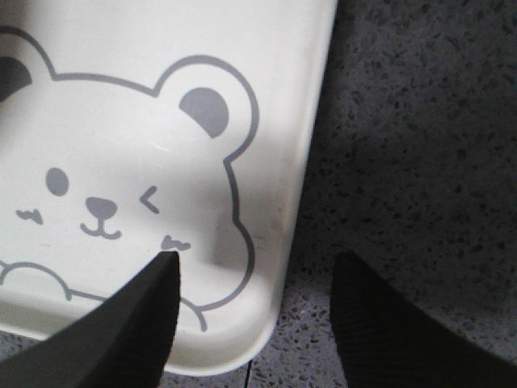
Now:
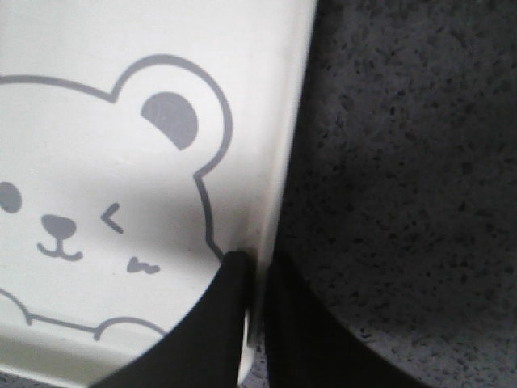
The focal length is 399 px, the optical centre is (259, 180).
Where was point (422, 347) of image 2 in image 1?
hidden
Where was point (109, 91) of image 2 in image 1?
[152, 87]
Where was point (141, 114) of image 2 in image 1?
[179, 107]
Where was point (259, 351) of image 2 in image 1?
[278, 324]
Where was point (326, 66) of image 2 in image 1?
[340, 67]
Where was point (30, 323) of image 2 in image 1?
[69, 299]
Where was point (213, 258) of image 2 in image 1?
[239, 236]
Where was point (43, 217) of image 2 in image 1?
[87, 199]
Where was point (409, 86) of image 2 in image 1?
[411, 83]
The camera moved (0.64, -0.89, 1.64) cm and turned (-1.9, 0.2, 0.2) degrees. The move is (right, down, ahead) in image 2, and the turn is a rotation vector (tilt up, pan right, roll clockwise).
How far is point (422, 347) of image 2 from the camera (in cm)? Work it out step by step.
In image 1: hidden, so can't triangulate
Estimated depth ≈ 12.4 cm
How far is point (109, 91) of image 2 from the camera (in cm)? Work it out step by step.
In image 1: (152, 87)
Lens distortion: small
With the camera's turn undone = (152, 87) rotated by (1.9, -0.2, -0.2) degrees = (149, 73)
Disparity in x = 149 − 109 = 40 px
Pixels from centre = 149 − 259 = -110 px
Depth = (focal length × move right − pixels from centre × move ahead) / disparity = (399 × 0.64 − (-110) × 1.64) / 40 = (255.36 − (-180.4)) / 40 = 435.76 / 40 = 10.9 cm
